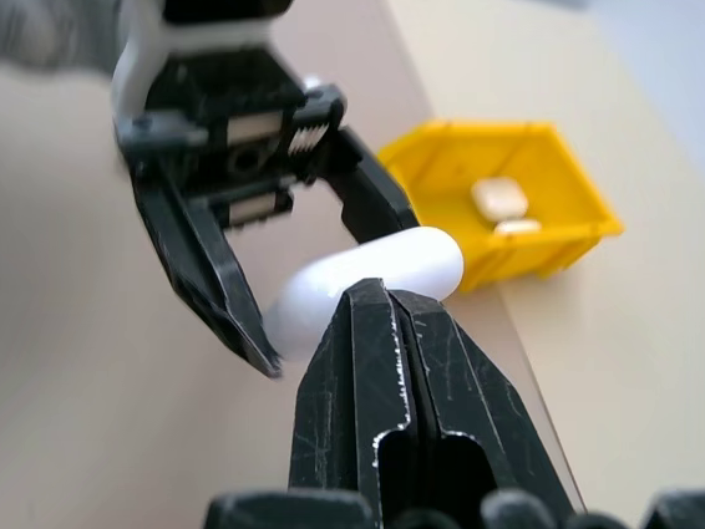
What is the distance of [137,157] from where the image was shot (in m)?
0.137

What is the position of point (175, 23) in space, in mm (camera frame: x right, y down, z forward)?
(-52, -71, 144)

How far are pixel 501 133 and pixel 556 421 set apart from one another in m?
0.228

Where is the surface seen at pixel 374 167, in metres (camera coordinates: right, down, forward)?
(0.008, -0.034, 0.174)

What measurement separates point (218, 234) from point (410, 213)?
0.064 meters

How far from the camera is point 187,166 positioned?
0.148 metres

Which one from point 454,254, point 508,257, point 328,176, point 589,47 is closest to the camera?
point 454,254

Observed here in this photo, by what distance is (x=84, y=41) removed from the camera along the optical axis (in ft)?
0.689

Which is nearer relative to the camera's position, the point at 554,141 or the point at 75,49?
the point at 75,49

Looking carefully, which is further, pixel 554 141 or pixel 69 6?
pixel 554 141

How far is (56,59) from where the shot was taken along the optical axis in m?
0.214

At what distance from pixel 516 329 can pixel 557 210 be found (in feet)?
0.363

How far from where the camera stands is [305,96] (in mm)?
159

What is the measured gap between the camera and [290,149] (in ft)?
0.555

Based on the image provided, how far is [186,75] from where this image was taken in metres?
0.151

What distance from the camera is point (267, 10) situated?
158mm

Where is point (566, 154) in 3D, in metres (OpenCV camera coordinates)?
(0.180, -0.092, 0.415)

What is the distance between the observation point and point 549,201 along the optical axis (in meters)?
0.422

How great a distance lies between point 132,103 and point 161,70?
0.053 feet

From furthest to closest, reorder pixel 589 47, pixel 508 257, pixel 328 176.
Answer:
1. pixel 589 47
2. pixel 508 257
3. pixel 328 176

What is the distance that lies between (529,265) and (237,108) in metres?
0.310

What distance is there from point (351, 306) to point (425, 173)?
1.115 ft

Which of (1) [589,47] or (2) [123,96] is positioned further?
(1) [589,47]
